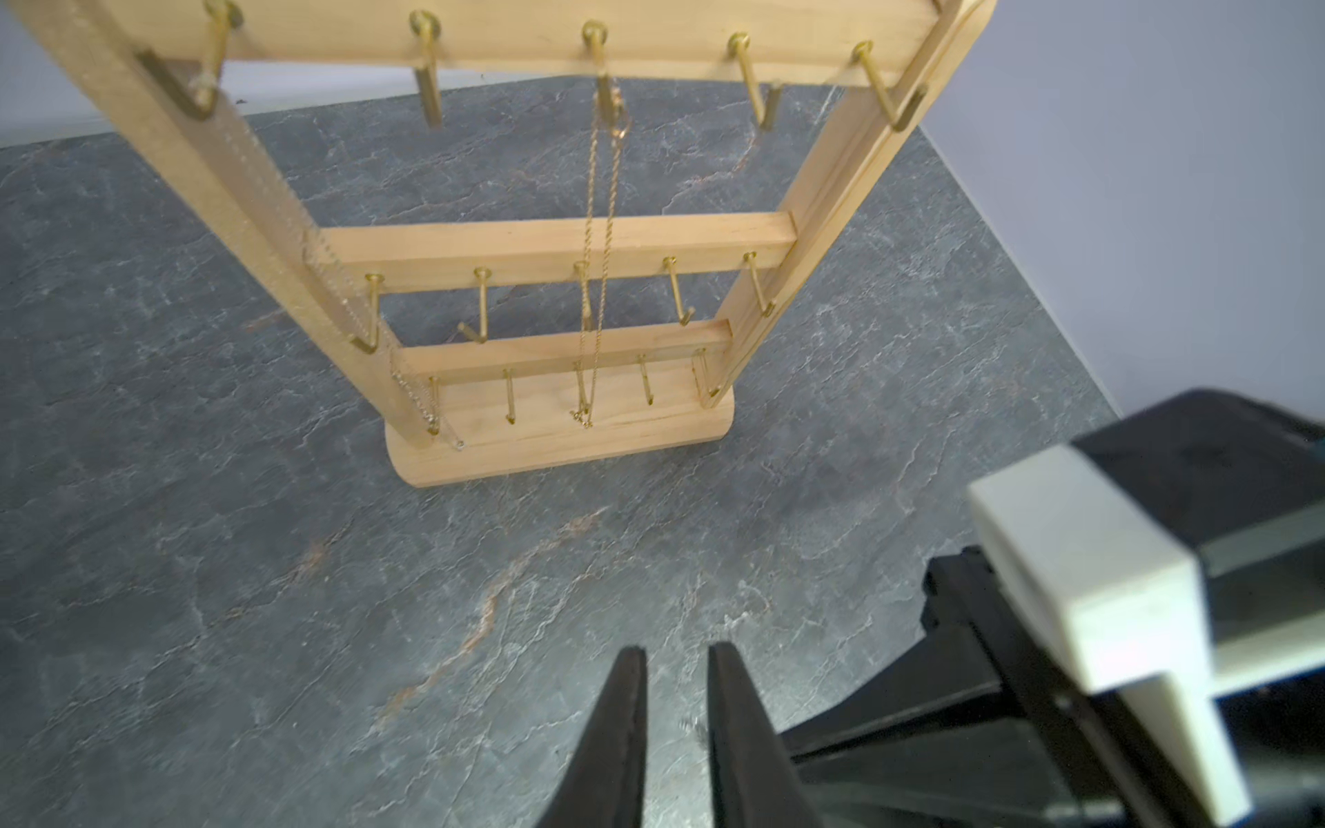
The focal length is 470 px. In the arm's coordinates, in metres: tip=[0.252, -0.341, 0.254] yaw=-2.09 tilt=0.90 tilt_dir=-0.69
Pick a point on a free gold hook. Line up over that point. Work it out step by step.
Free gold hook: pixel (738, 47)
Spot straight below the gripper: (593, 640)
Gap right in the picture ≈ 0.013 m
Gap up in the picture ≈ 0.146 m
Picture right, in the arm's axes = (cos(yaw), sin(yaw)) = (cos(-2.09), sin(-2.09)) = (-0.496, -0.868)
Picture up, in the arm's axes = (-sin(yaw), cos(yaw)) = (0.868, -0.496)
Move = gap right × picture right + gap up × picture up = 0.013 × (-0.496, -0.868) + 0.146 × (0.868, -0.496) = (0.120, -0.084) m
Goal = tip + move = (0.252, -0.341) + (0.120, -0.084) = (0.372, -0.425) m
Length of the move = √(0.120² + (-0.084)²) = 0.146 m
Lined up before the move (within 0.02 m)? 0.146 ≥ 0.02, so no
